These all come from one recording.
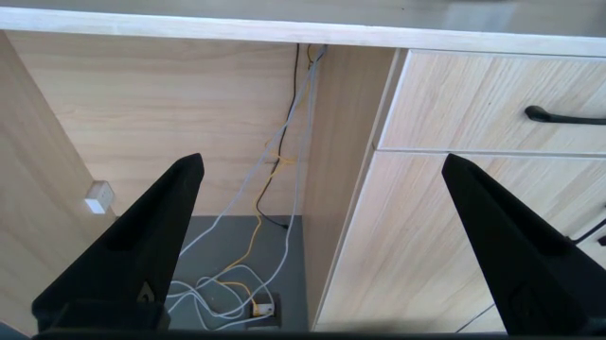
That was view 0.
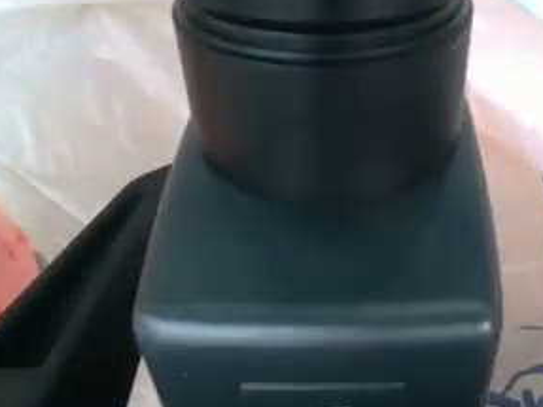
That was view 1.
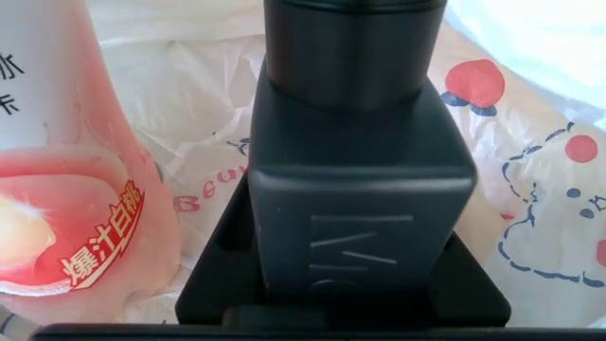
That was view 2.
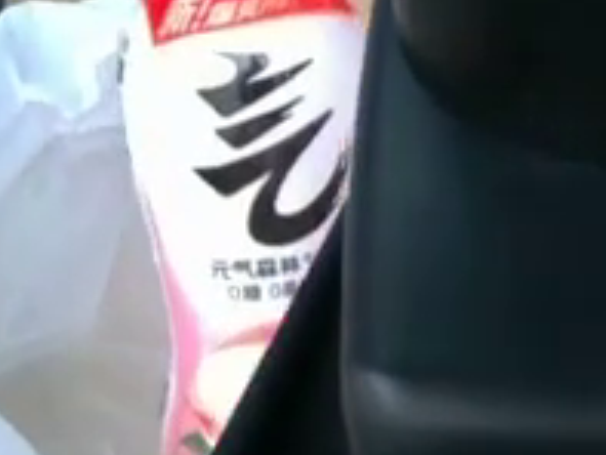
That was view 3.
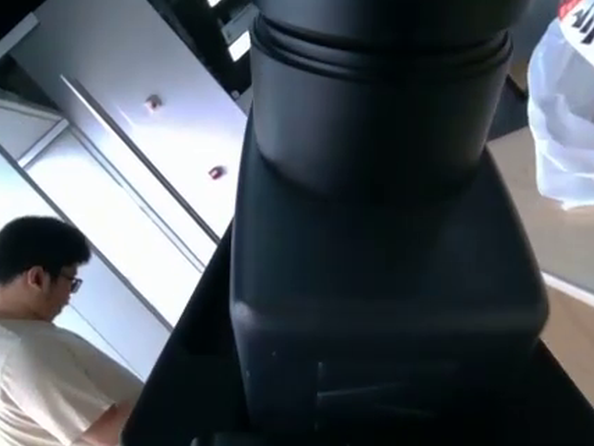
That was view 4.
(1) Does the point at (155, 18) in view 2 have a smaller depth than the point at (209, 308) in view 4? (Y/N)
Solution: N
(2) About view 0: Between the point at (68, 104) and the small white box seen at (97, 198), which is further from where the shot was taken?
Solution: small white box seen at (97, 198)
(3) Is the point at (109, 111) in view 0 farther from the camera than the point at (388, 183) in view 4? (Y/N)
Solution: Y
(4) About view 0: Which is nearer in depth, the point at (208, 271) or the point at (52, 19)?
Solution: point at (52, 19)
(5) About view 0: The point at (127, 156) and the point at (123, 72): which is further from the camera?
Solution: point at (127, 156)
